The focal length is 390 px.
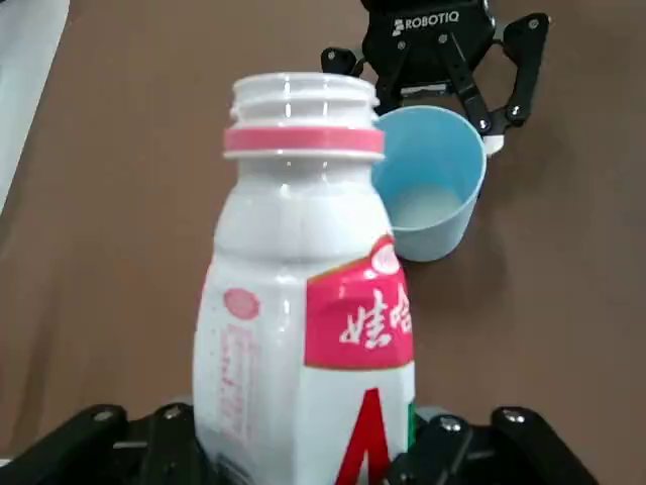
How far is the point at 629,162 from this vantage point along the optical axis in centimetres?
25.7

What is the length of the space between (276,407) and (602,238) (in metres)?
0.248

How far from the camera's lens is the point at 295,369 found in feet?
0.278

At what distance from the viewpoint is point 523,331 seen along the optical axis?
0.239m

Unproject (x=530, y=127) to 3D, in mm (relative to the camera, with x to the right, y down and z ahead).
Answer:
(152, -89, 287)

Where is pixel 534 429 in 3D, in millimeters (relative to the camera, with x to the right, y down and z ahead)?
(54, 46, 99)

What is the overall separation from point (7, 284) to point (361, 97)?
1.480 feet

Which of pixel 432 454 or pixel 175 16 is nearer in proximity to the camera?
pixel 432 454

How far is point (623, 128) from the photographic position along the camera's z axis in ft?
0.874

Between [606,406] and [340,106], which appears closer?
[340,106]

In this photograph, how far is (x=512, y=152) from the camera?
284 mm

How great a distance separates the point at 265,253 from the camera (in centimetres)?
8.7

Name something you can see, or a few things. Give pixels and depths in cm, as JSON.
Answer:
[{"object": "bottle", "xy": [305, 334], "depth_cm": 8.4}]

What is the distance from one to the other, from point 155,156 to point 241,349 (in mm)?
363

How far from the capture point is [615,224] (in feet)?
0.807

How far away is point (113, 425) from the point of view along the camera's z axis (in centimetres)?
10.2

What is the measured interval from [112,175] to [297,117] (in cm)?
38.6

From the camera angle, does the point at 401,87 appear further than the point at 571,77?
No
